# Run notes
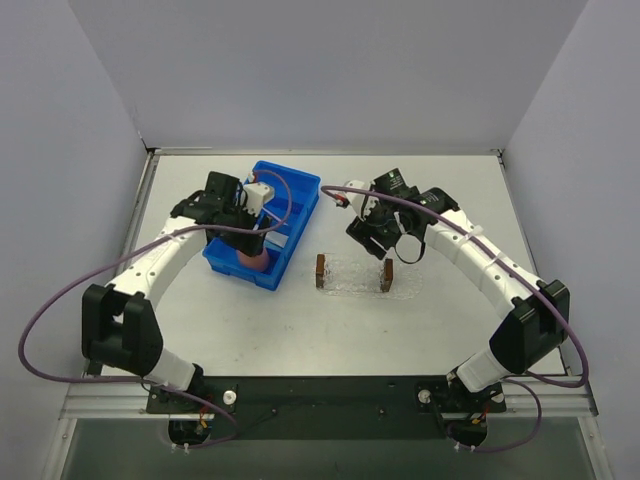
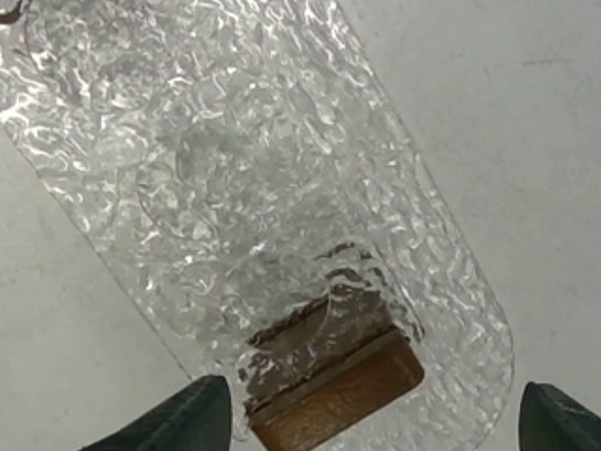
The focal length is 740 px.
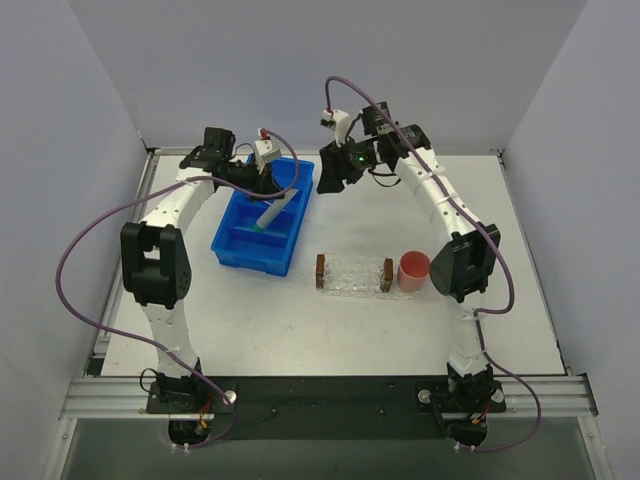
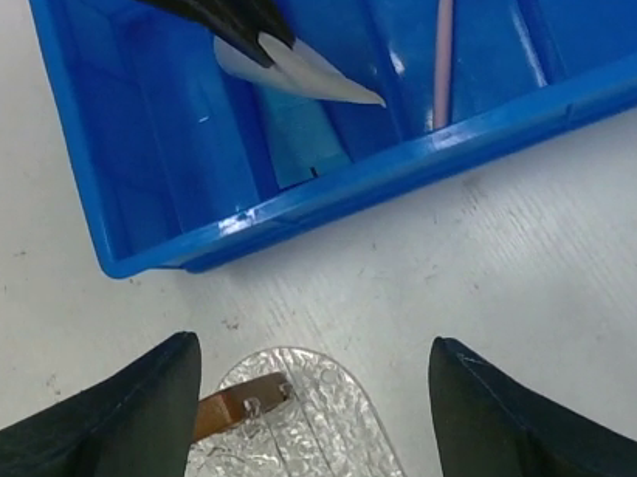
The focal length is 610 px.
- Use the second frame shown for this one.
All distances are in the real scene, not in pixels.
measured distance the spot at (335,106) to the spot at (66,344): 0.15 meters.
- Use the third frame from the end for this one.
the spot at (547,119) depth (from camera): 0.31 meters.
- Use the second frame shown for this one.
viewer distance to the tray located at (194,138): 0.30 meters.
